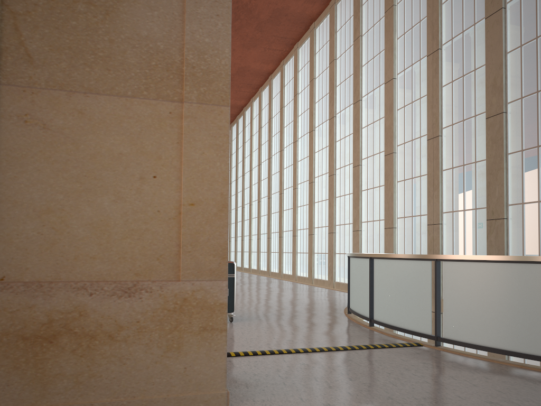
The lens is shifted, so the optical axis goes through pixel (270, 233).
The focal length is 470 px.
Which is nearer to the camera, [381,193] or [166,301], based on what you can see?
[166,301]

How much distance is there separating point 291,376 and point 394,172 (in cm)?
1669

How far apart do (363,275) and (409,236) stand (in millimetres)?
9645

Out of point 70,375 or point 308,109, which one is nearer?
point 70,375

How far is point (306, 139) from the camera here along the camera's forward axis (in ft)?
108

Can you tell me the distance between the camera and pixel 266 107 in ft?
141

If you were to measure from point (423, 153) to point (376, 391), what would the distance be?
614 inches

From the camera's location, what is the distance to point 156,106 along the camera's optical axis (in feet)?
17.6

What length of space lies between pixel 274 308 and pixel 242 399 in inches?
359

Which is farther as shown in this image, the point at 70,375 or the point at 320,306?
the point at 320,306

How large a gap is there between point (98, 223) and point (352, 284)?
9030mm

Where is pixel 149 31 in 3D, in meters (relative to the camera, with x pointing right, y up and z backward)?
(-1.38, 2.32, -5.36)

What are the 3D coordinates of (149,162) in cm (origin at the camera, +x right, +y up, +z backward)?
(-137, 81, -532)

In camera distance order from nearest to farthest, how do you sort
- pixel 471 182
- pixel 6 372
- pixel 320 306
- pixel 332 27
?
pixel 6 372 → pixel 320 306 → pixel 471 182 → pixel 332 27

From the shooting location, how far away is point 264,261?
139ft

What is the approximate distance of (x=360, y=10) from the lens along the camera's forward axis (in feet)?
82.8

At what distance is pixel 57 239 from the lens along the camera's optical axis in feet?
16.4

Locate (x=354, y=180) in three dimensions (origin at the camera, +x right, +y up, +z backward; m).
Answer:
(4.59, 2.89, -25.44)

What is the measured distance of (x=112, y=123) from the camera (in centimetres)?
521

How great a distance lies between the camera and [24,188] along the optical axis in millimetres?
4931

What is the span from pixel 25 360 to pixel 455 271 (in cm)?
704

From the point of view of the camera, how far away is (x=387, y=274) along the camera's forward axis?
10.5 m

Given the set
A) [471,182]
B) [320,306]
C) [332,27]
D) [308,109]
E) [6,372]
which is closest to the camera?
[6,372]
